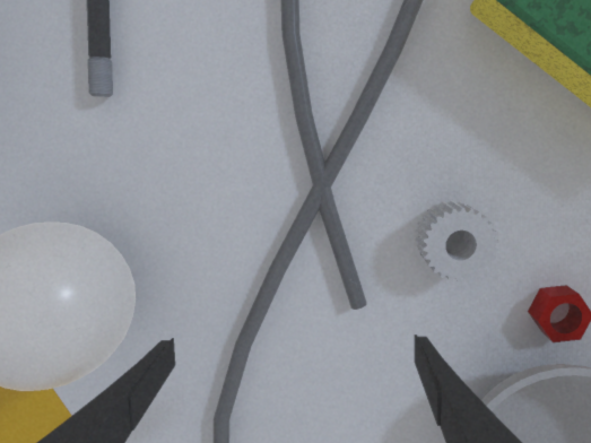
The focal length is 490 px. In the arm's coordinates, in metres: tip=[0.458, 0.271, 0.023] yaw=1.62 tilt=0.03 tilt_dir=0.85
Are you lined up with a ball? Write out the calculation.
Ball: at (40, 306)
Spot straight below the gripper: (302, 266)
Error right in the image ≈ -0.075 m
Error up in the image ≈ 0.006 m (measured in the arm's xy plane; from this camera angle, the point appears below the landing spot)
Image right, in the arm's axes = (cos(yaw), sin(yaw)) = (cos(1.62), sin(1.62)) = (-0.049, 0.999)
Image up, in the arm's axes = (-sin(yaw), cos(yaw)) = (-0.999, -0.049)
Move = error right · image right + error up · image up = -0.075 · (-0.049, 0.999) + 0.006 · (-0.999, -0.049) = (-0.002, -0.075) m
New position = tip + move = (0.458, 0.271) + (-0.002, -0.075) = (0.456, 0.196) m
Length of the move = √((-0.002)² + (-0.075)²) = 0.075 m
Lined up (within 0.02 m)? 0.075 ≥ 0.02, so no
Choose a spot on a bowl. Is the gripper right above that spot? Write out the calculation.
Bowl: at (579, 416)
Spot straight below the gripper: (302, 266)
Error right in the image ≈ 0.115 m
Error up in the image ≈ -0.067 m
Image right, in the arm's axes = (cos(yaw), sin(yaw)) = (cos(1.62), sin(1.62)) = (-0.049, 0.999)
Image up, in the arm's axes = (-sin(yaw), cos(yaw)) = (-0.999, -0.049)
Move = error right · image right + error up · image up = 0.115 · (-0.049, 0.999) + (-0.067) · (-0.999, -0.049) = (0.061, 0.118) m
New position = tip + move = (0.458, 0.271) + (0.061, 0.118) = (0.519, 0.389) m
Length of the move = √(0.061² + 0.118²) = 0.133 m
Lined up (within 0.02 m)? 0.133 ≥ 0.02, so no
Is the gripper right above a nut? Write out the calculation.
Nut: at (568, 322)
Spot straight below the gripper: (302, 266)
Error right in the image ≈ 0.108 m
Error up in the image ≈ -0.025 m
Image right, in the arm's axes = (cos(yaw), sin(yaw)) = (cos(1.62), sin(1.62)) = (-0.049, 0.999)
Image up, in the arm's axes = (-sin(yaw), cos(yaw)) = (-0.999, -0.049)
Move = error right · image right + error up · image up = 0.108 · (-0.049, 0.999) + (-0.025) · (-0.999, -0.049) = (0.020, 0.109) m
New position = tip + move = (0.458, 0.271) + (0.020, 0.109) = (0.478, 0.380) m
Length of the move = √(0.020² + 0.109²) = 0.111 m
Lined up (within 0.02 m)? 0.111 ≥ 0.02, so no
